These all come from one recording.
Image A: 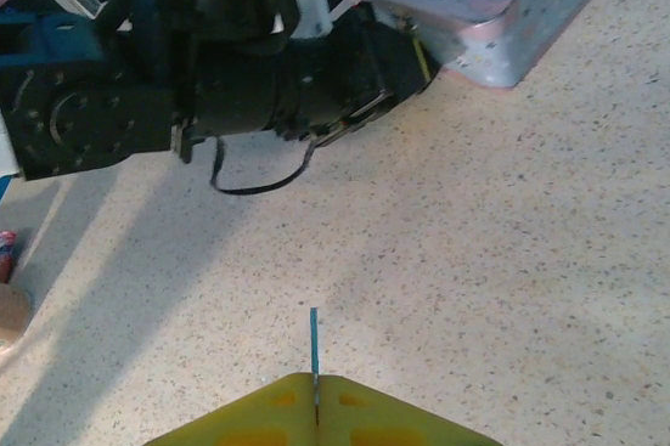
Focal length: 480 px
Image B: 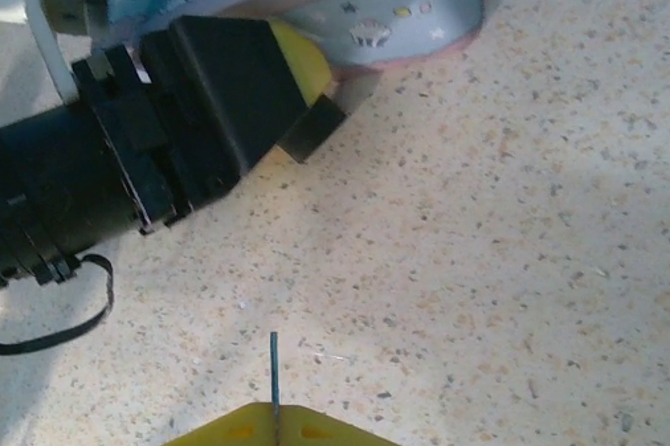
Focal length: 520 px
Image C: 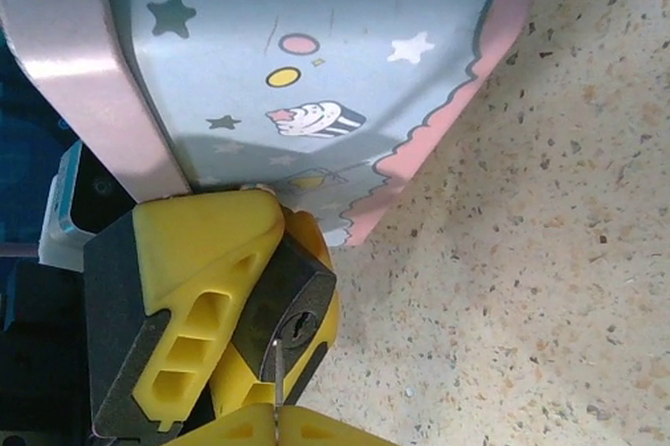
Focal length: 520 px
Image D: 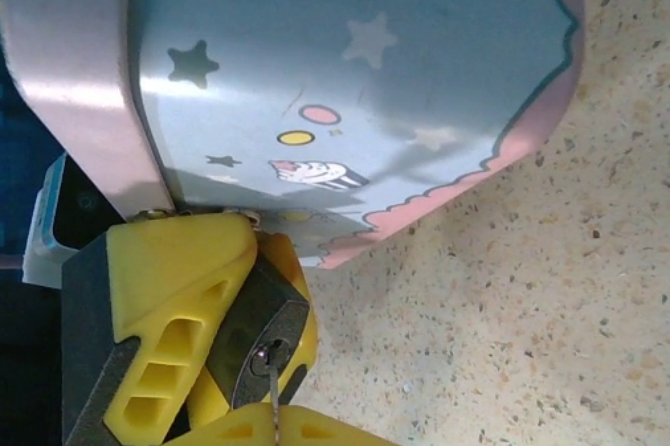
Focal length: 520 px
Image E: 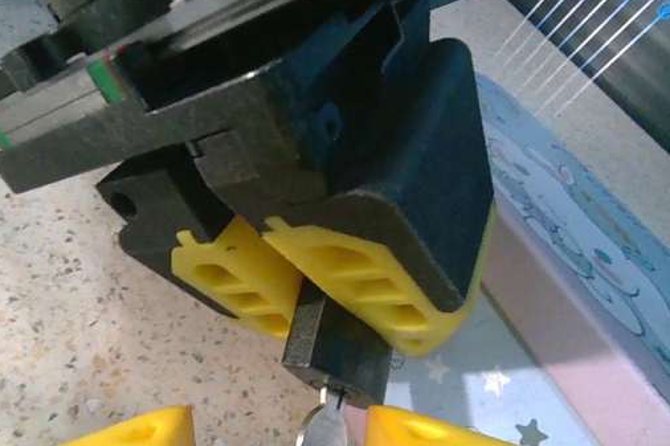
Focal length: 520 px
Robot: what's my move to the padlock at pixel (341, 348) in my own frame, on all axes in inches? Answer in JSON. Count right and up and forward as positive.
{"right_in": 0.5, "up_in": 0.2, "forward_in": 0.7}
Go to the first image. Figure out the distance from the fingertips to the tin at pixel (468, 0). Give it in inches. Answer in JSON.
{"answer_in": 12.1}
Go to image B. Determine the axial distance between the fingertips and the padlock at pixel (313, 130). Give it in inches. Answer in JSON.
{"answer_in": 6.4}
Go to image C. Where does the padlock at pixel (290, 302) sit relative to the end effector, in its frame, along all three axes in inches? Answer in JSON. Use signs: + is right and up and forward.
{"right_in": 0.1, "up_in": 0.2, "forward_in": 1.3}
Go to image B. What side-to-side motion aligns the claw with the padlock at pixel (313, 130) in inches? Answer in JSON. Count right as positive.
{"right_in": 0.6}
